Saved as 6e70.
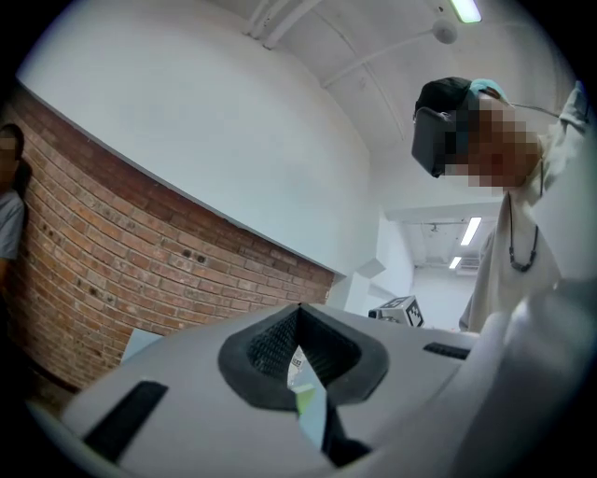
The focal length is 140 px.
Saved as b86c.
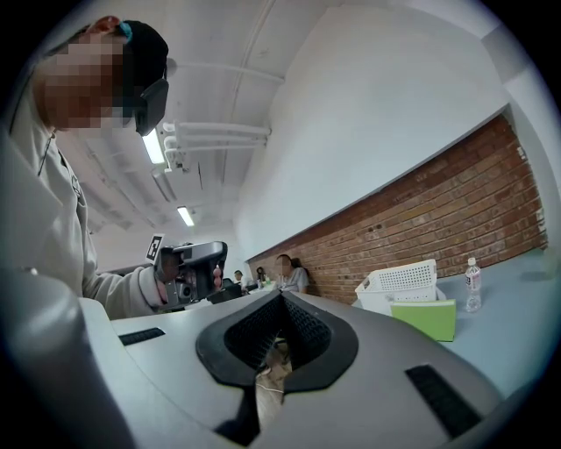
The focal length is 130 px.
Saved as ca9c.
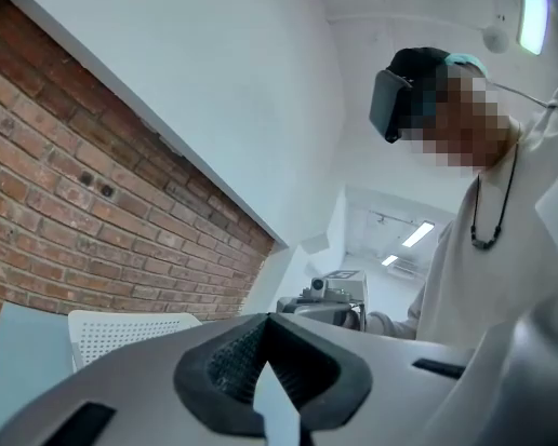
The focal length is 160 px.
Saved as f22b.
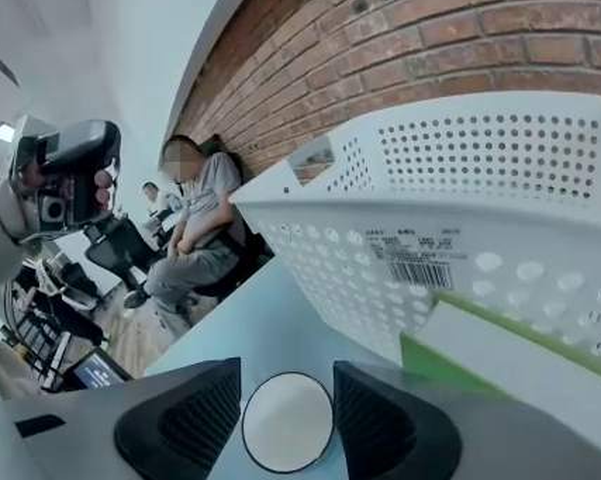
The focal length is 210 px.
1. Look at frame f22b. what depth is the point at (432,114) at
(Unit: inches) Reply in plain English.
Estimated at 8.9 inches.
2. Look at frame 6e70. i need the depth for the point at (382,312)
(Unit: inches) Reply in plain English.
Roughly 9.1 inches from the viewpoint.
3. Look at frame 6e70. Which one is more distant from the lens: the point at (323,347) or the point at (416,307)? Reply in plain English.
Looks like the point at (416,307).
